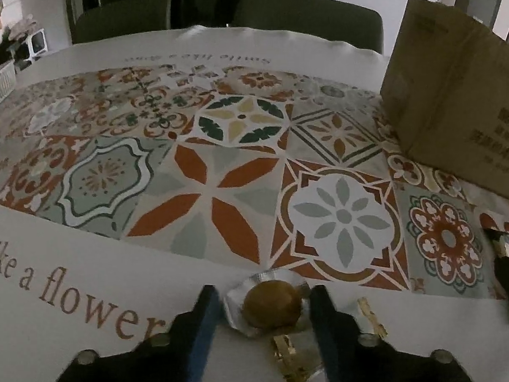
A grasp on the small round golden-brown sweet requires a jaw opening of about 2.6 centimeters.
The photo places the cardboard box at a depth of 14.6 centimeters.
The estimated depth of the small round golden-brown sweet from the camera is 11.1 centimeters.
